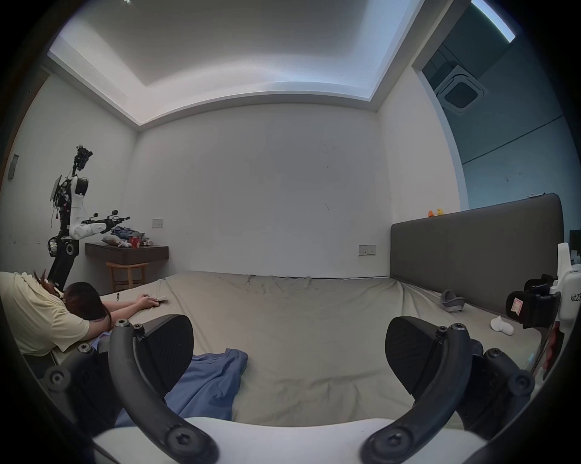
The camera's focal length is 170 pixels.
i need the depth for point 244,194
Approximately 155.9 cm.
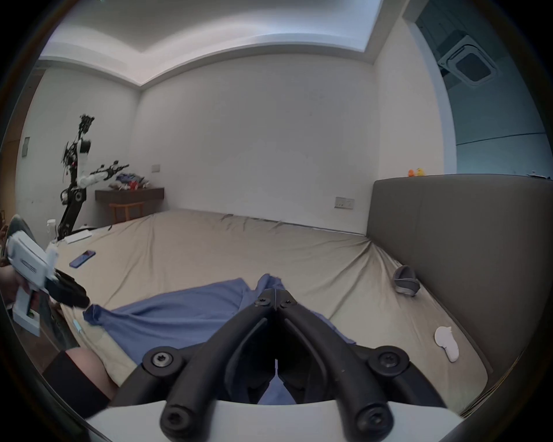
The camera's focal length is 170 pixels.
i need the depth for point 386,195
Approximately 101.6 cm.
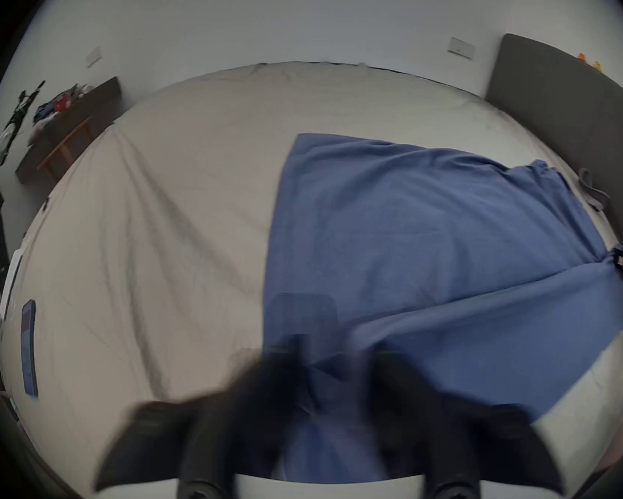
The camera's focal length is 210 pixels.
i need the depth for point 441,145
Approximately 28.7 cm.
